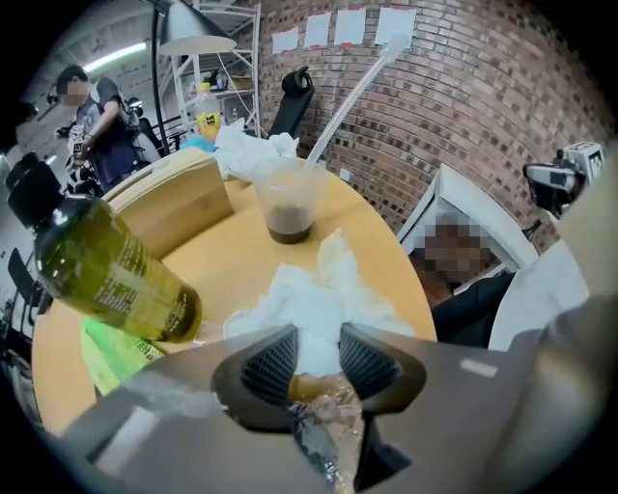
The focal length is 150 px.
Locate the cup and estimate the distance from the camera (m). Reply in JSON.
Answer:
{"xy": [287, 206], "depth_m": 0.133}

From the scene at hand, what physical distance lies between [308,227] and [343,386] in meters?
0.166

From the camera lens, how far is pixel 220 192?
168 millimetres

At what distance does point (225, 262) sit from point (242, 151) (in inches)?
8.33

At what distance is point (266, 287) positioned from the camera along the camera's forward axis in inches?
5.56

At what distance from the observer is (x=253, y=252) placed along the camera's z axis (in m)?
0.164

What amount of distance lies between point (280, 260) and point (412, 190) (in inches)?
43.37

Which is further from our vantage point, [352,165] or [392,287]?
[352,165]

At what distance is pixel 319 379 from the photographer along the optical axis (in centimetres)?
9.1

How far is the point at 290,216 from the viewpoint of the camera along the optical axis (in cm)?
14.2

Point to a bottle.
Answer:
(107, 276)

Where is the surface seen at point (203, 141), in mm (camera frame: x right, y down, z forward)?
(-291, -291, 276)

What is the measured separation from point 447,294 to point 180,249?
161.6 centimetres

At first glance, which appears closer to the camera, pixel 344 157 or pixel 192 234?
pixel 192 234

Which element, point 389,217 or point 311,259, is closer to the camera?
point 311,259

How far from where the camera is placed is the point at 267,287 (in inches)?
5.56

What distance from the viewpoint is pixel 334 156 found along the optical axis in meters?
1.093

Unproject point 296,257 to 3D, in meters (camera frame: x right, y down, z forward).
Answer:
(-0.019, 0.007, 0.166)

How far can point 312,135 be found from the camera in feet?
3.520

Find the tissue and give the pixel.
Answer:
(311,301)
